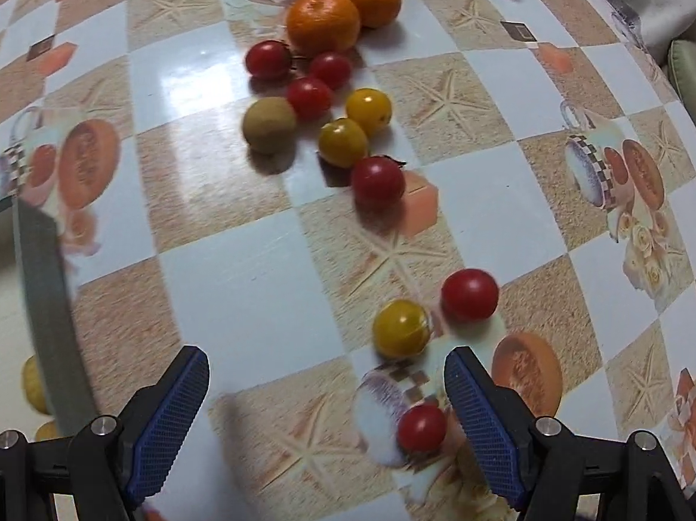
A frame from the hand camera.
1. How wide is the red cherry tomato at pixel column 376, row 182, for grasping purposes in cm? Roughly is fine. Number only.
2
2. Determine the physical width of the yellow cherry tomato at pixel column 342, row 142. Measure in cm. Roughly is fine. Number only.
2
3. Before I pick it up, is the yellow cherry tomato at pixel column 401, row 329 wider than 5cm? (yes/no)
no
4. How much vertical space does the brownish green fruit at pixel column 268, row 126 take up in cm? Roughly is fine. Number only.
2
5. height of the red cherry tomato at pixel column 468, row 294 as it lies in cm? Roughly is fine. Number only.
2
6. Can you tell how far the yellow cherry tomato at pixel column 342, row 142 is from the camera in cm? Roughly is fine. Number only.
15
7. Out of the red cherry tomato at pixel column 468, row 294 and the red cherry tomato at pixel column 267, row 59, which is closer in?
red cherry tomato at pixel column 468, row 294
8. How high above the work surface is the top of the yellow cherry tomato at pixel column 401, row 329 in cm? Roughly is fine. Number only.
2
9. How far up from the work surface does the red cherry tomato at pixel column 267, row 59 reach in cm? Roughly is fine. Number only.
2
